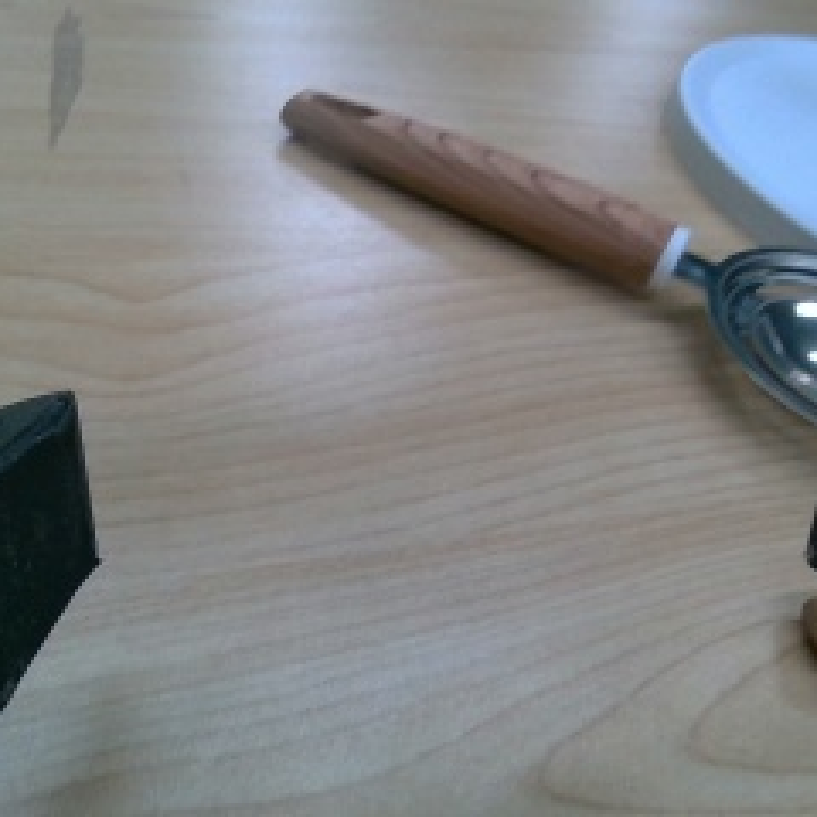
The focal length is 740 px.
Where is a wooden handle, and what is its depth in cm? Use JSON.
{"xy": [502, 192], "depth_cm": 19.9}
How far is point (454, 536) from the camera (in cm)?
14.2
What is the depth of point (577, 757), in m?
0.12
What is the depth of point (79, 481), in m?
0.09
